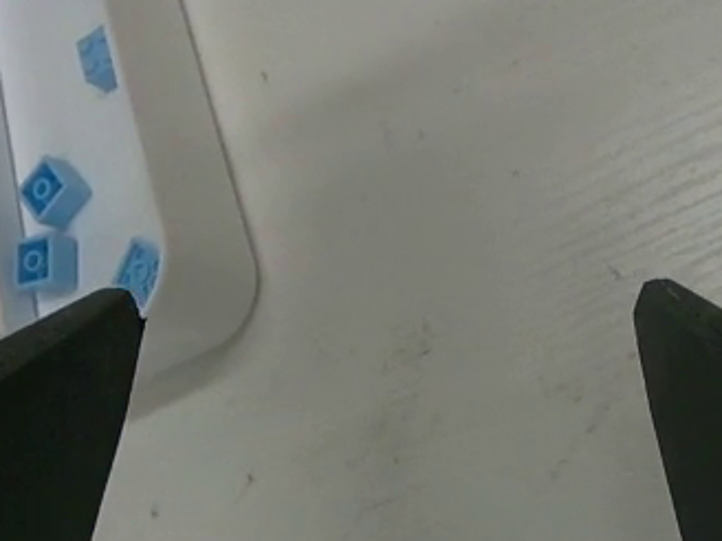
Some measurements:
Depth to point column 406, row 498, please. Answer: approximately 22.1 cm
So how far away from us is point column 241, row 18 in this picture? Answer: approximately 26.8 cm
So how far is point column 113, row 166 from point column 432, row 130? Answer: approximately 10.9 cm
